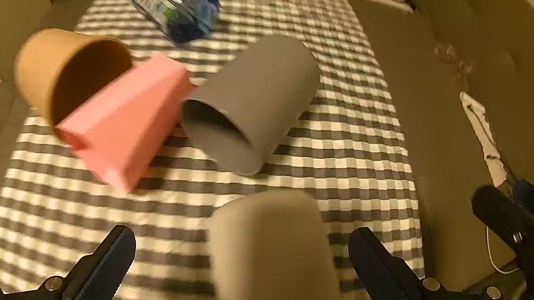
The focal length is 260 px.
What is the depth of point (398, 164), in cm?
22.6
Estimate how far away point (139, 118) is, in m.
0.159
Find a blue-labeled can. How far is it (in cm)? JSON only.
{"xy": [185, 10], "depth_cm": 22.1}
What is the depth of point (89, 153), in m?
0.182
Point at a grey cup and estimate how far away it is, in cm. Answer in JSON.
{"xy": [246, 107], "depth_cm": 15.3}
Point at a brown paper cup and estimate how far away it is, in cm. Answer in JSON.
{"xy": [59, 67], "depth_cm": 13.2}
